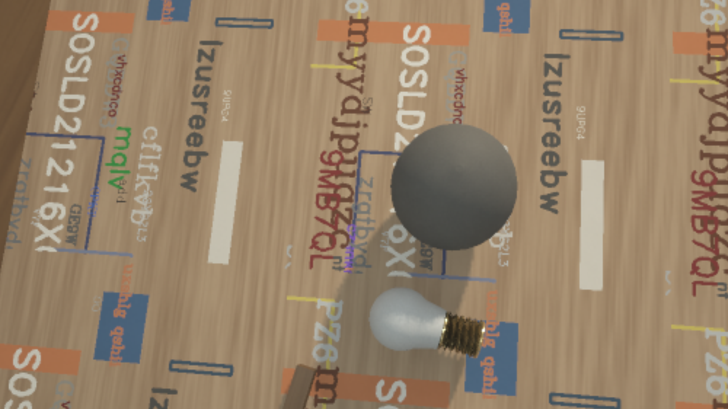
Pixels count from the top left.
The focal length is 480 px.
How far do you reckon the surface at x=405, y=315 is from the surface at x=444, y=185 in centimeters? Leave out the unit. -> 5.5
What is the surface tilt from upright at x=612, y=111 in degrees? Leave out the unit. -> 90
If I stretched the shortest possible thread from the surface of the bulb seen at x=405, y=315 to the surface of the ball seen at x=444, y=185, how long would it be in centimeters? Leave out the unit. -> 2.0
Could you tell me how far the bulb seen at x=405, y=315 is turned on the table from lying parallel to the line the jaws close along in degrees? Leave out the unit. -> 16
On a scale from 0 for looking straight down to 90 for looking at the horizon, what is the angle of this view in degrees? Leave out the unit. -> 15
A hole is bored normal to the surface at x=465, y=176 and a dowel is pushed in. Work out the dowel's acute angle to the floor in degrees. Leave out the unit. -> 81
